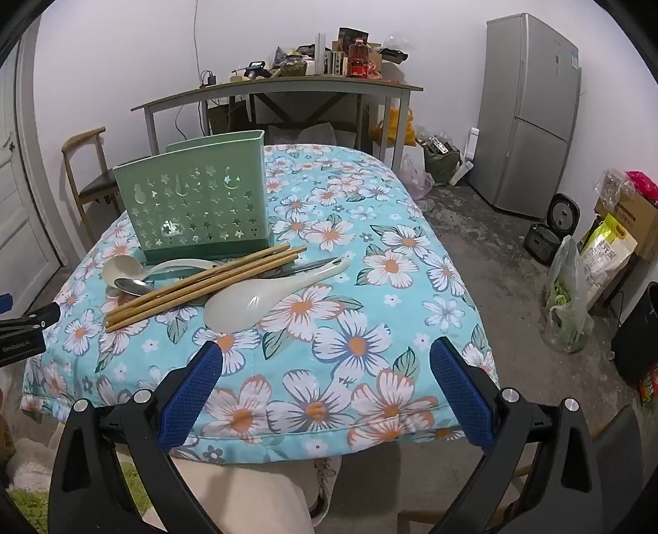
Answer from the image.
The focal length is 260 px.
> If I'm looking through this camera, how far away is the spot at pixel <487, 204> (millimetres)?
1747
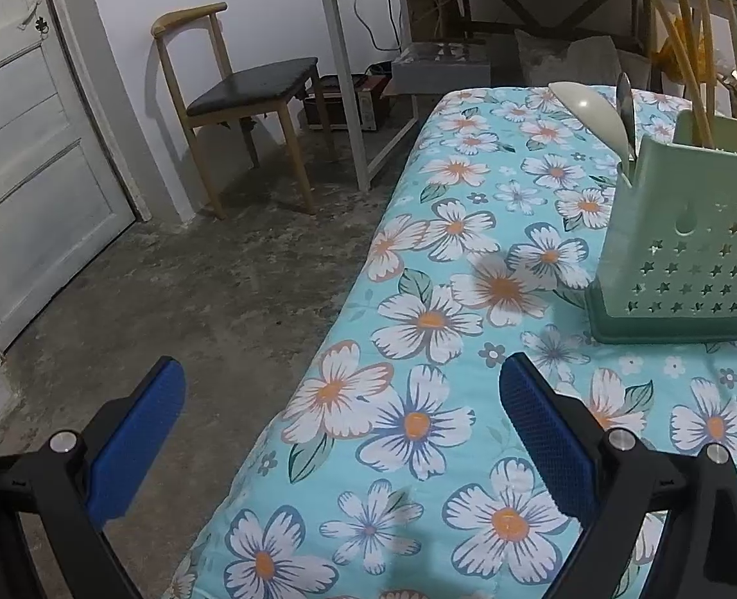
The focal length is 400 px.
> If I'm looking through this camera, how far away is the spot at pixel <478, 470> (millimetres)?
192
